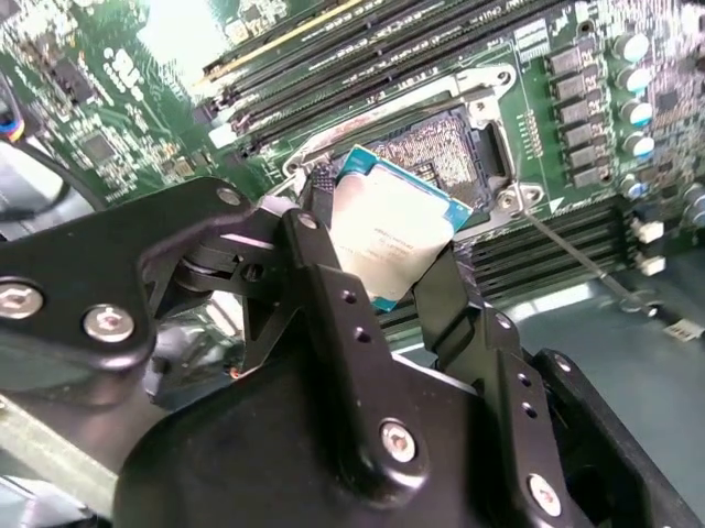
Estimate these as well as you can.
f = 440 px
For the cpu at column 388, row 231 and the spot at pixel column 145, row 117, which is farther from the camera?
spot at pixel column 145, row 117
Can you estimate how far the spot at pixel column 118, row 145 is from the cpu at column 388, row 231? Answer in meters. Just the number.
0.129
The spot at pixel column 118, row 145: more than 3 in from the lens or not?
yes
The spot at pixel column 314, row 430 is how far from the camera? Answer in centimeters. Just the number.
6.5
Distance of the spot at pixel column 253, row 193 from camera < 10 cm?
no
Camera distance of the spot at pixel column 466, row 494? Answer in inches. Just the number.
2.6
